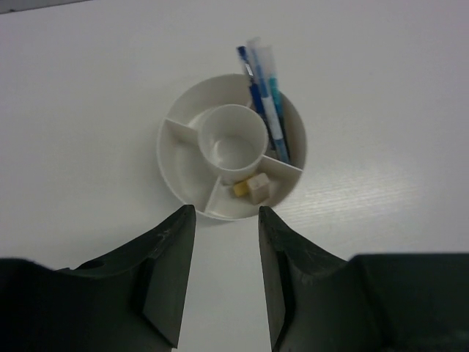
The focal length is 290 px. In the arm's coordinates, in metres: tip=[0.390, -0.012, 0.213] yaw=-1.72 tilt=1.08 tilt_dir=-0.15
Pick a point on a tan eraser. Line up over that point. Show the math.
Tan eraser: at (258, 183)
Spot straight below the gripper: (231, 226)
Error right in the picture ≈ 0.028 m
Error up in the picture ≈ 0.039 m
Picture right, in the arm's axes = (cos(yaw), sin(yaw)) = (cos(-1.72), sin(-1.72)) = (-0.149, -0.989)
Picture up, in the arm's axes = (-sin(yaw), cos(yaw)) = (0.989, -0.149)
Move = error right × picture right + error up × picture up = 0.028 × (-0.149, -0.989) + 0.039 × (0.989, -0.149) = (0.034, -0.034) m
New position = tip + move = (0.390, -0.012) + (0.034, -0.034) = (0.424, -0.046) m
Length of the move = √(0.034² + (-0.034)²) = 0.048 m
Lined up already (within 0.02 m)? 0.048 ≥ 0.02, so no
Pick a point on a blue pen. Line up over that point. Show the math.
Blue pen: at (242, 49)
Spot straight below the gripper: (231, 226)
Error right in the picture ≈ 0.011 m
Error up in the picture ≈ 0.149 m
Picture right, in the arm's axes = (cos(yaw), sin(yaw)) = (cos(-1.72), sin(-1.72)) = (-0.149, -0.989)
Picture up, in the arm's axes = (-sin(yaw), cos(yaw)) = (0.989, -0.149)
Move = error right × picture right + error up × picture up = 0.011 × (-0.149, -0.989) + 0.149 × (0.989, -0.149) = (0.146, -0.033) m
New position = tip + move = (0.390, -0.012) + (0.146, -0.033) = (0.536, -0.045) m
Length of the move = √(0.146² + (-0.033)²) = 0.150 m
Lined up already (within 0.02 m)? 0.150 ≥ 0.02, so no
